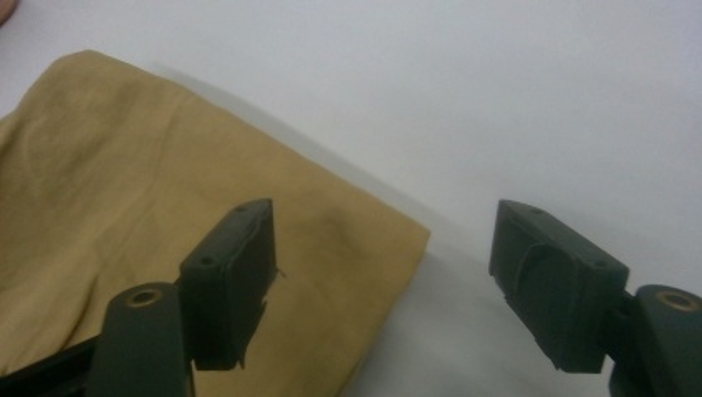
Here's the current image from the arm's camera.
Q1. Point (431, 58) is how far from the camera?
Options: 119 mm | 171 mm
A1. 171 mm

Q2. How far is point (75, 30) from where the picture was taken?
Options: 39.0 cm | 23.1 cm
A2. 23.1 cm

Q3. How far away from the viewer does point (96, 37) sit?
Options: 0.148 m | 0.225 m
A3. 0.225 m

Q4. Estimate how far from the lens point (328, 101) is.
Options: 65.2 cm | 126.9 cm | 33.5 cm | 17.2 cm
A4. 17.2 cm

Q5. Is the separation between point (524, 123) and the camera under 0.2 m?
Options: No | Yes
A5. Yes

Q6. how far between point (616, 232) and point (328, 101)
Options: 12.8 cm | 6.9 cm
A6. 12.8 cm

